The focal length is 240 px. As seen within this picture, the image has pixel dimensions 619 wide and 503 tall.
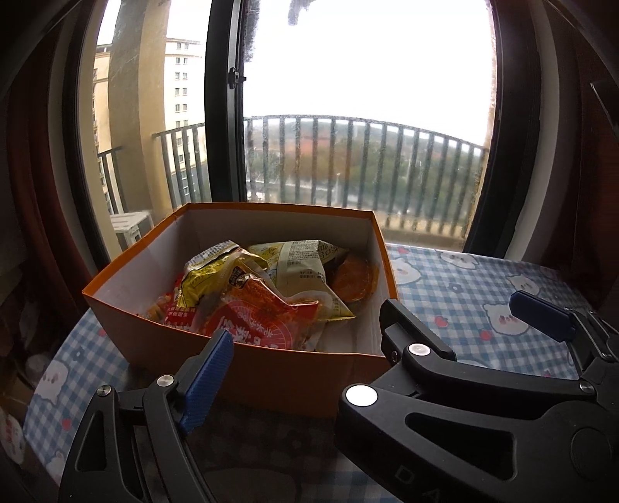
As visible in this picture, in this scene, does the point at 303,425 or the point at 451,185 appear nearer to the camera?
the point at 303,425

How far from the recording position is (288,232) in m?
0.35

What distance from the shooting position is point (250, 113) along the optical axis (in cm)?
52.7

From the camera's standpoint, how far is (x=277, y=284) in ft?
0.80

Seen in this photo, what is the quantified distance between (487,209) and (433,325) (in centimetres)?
48.1

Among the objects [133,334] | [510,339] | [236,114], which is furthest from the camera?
[236,114]

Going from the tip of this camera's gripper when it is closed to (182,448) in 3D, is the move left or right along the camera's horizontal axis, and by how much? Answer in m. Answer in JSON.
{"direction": "left", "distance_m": 0.036}

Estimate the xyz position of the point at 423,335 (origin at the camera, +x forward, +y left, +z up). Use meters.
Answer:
(0.083, -0.043, -0.026)

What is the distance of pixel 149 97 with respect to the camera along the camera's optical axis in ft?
4.54

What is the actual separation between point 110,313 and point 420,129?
2.361ft

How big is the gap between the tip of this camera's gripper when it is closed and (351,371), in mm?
46

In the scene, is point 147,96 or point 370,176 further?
point 147,96

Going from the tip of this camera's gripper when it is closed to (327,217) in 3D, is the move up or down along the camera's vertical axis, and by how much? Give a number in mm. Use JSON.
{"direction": "up", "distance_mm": 108}

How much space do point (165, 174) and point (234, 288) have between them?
2544 mm

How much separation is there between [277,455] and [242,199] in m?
0.65

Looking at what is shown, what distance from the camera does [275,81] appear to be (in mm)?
470

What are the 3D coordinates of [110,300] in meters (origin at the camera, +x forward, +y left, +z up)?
(0.209, 0.244, -0.037)

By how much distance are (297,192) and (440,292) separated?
0.47 meters

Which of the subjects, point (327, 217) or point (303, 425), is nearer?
point (303, 425)

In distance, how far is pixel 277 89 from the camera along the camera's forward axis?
1.592 ft

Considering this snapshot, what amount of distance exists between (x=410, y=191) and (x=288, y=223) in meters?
0.44

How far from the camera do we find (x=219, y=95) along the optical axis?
1.431ft

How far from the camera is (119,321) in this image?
169 millimetres

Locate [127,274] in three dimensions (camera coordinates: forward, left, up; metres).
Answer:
(0.237, 0.236, -0.006)

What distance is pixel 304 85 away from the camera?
18.69 inches

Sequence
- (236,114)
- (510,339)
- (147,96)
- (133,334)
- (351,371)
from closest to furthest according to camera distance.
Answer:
(351,371), (133,334), (510,339), (236,114), (147,96)

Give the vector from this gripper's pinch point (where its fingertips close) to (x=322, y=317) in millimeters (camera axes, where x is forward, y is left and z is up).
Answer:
(109, -10, -14)
